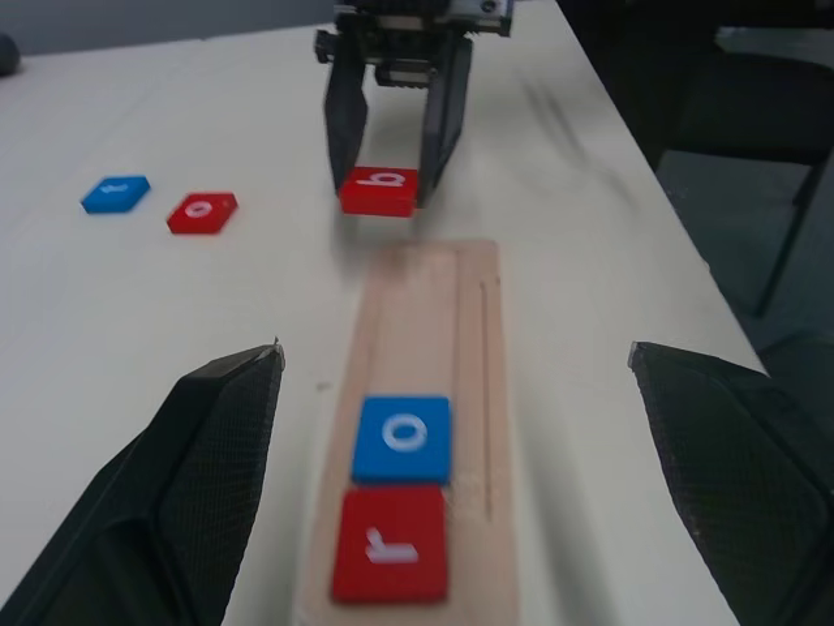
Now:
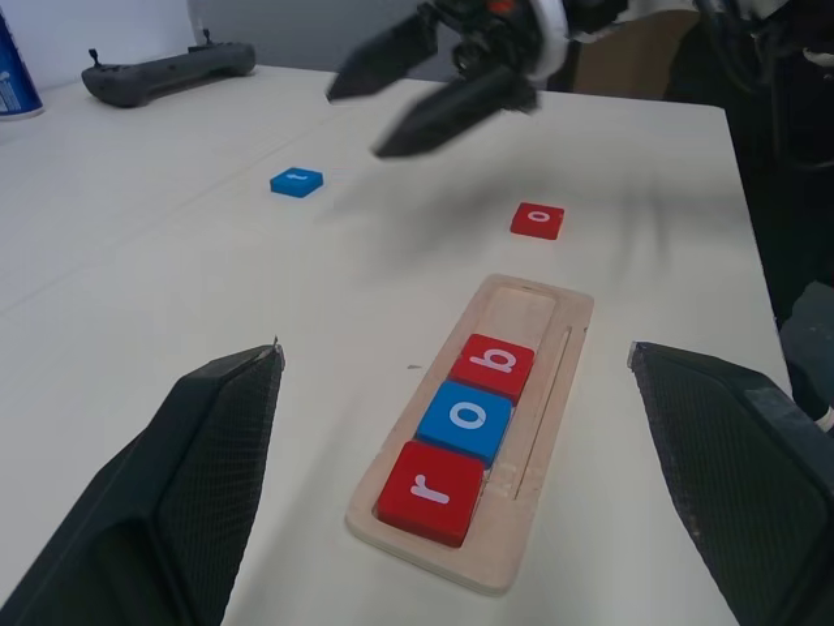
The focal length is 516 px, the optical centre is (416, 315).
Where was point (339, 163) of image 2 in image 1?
[163, 160]
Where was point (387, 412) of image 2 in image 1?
[309, 455]
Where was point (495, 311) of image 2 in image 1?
[395, 288]
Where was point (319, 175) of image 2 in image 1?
[142, 179]
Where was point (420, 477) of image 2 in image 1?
[373, 534]
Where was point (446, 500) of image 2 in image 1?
[413, 552]
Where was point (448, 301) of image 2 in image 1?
[339, 292]
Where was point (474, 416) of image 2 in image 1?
[412, 430]
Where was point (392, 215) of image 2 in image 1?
[243, 205]
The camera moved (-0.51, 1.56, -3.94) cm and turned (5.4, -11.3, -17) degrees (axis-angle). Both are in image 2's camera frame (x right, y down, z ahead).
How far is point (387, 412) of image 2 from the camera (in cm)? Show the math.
Same point in image 1: (309, 455)
Lens distortion: small
With the camera's turn undone = (309, 455) rotated by (-5.4, 11.3, 17) degrees = (366, 480)
Shift in y = 480 - 412 = 68 px
Pixels from centre = 480 - 315 = 165 px
Depth = (focal length * move down - pixels from centre * move ahead) / shift = (516 * 1.56 - 165 * (-3.94)) / 68 = (804.96 - (-650.1)) / 68 = 1455.06 / 68 = 21.4 cm
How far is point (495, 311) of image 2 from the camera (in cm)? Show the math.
Same point in image 1: (395, 288)
Lens distortion: small
With the camera's turn undone = (395, 288) rotated by (-5.4, 11.3, 17) degrees = (498, 346)
Shift in y = 346 - 311 = 35 px
Pixels from centre = 346 - 315 = 31 px
Depth = (focal length * move down - pixels from centre * move ahead) / shift = (516 * 1.56 - 31 * (-3.94)) / 35 = (804.96 - (-122.14)) / 35 = 927.1 / 35 = 26.5 cm
